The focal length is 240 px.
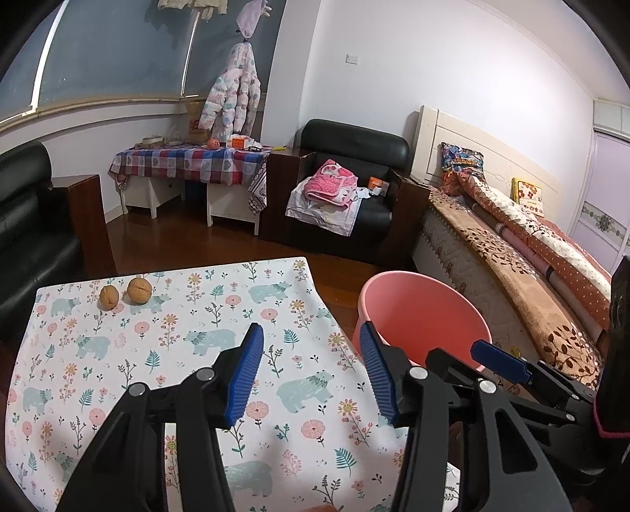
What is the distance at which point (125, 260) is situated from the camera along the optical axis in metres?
1.097

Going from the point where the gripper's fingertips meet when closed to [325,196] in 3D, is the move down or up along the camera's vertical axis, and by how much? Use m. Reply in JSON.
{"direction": "up", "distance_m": 0.393}

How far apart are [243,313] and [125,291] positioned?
0.195 metres

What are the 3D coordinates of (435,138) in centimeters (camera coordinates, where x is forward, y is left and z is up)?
(146.4, -91.7, 96.2)

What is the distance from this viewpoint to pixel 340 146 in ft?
5.093

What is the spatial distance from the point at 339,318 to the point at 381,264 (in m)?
0.537

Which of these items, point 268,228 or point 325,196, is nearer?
point 325,196

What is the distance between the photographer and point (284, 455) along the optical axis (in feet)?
0.559

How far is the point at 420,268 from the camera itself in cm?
122.1

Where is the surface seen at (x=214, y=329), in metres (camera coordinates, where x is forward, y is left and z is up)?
(0.281, 0.125, -0.078)

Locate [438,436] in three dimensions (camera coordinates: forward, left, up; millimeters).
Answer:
(46, -33, -45)

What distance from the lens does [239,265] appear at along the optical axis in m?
0.383

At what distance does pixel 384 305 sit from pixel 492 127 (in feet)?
6.917

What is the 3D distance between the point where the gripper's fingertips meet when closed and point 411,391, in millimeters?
70

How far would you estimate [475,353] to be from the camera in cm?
15.8

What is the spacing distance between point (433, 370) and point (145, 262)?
141.3 cm

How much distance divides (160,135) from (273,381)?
7.803 feet

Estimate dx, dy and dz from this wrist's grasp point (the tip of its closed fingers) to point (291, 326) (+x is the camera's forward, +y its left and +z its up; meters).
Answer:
(0.181, 0.027, -0.043)

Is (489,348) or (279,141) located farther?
(279,141)

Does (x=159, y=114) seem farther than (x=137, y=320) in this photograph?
Yes

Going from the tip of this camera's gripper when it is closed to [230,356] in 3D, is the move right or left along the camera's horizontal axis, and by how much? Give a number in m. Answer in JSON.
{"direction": "left", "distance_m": 0.033}

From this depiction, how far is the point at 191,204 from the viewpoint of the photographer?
182.5cm

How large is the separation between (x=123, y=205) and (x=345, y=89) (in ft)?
6.587

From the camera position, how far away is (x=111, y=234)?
1.282 meters

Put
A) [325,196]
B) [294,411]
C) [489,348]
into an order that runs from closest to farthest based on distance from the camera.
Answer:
1. [489,348]
2. [294,411]
3. [325,196]

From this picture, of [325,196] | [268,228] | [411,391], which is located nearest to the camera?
[411,391]

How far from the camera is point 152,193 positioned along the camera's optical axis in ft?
4.737
